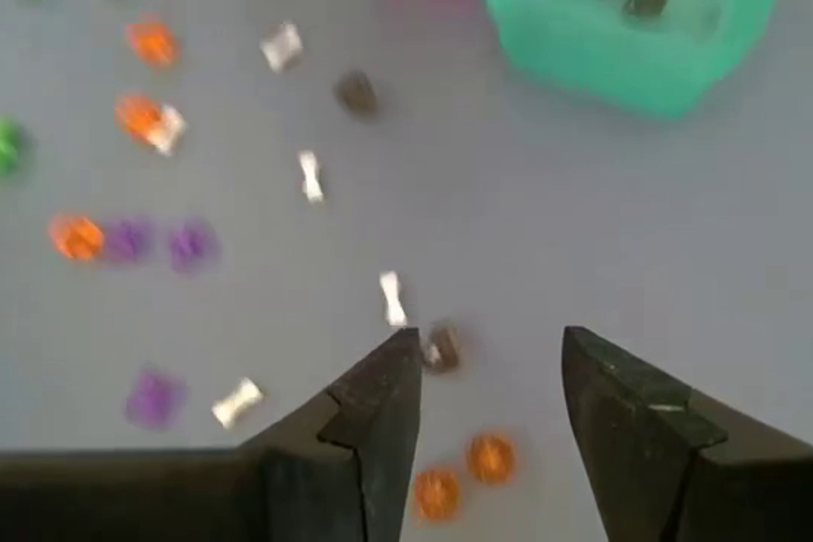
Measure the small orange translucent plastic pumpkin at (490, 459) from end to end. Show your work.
Actual size ≈ 2.2 cm
Opposite edges: (490, 434), (490, 484)
Size in pixels = 484 - 434 = 50 px
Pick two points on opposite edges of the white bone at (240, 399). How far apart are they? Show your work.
Actual size ≈ 2.6 cm
Opposite edges: (218, 420), (256, 385)
Size in pixels = √((256 - 218)² + (420 - 385)²) = 52 px
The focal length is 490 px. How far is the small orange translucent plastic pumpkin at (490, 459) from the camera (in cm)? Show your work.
Distance from the camera = focal length × actual size / size in pixels = 490 × 2.2 / 50 = 21.6 cm
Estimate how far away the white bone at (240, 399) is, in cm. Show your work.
Distance from the camera = focal length × actual size / size in pixels = 490 × 2.6 / 52 = 24.5 cm
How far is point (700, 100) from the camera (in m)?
0.255
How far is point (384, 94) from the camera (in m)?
0.283
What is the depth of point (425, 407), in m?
0.238
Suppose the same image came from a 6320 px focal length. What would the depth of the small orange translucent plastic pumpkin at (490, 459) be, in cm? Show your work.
Distance from the camera = focal length × actual size / size in pixels = 6320 × 2.2 / 50 = 278.1 cm
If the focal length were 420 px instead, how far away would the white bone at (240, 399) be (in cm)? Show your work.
Distance from the camera = focal length × actual size / size in pixels = 420 × 2.6 / 52 = 21.0 cm
